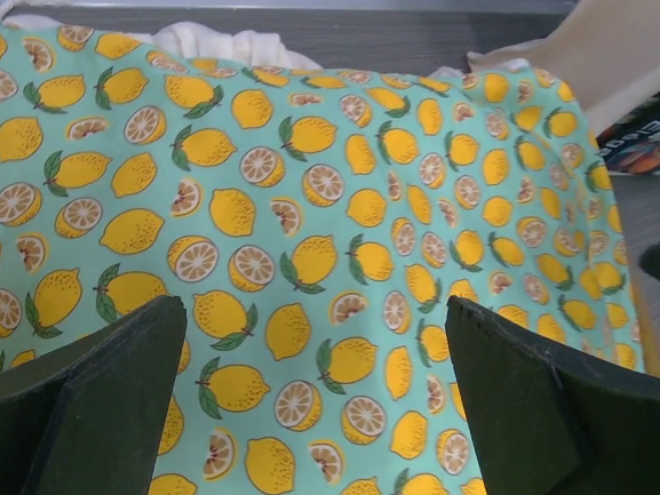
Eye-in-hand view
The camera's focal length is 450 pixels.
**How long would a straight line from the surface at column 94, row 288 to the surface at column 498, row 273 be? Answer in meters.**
0.210

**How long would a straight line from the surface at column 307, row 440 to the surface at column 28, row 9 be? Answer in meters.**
0.394

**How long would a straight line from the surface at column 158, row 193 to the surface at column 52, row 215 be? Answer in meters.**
0.045

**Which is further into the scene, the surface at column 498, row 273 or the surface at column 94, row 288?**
surface at column 498, row 273

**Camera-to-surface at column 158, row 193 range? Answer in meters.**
0.198

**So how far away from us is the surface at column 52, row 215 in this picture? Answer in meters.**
0.190

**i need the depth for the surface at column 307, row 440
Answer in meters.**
0.189

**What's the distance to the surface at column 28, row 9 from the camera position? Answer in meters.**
0.355

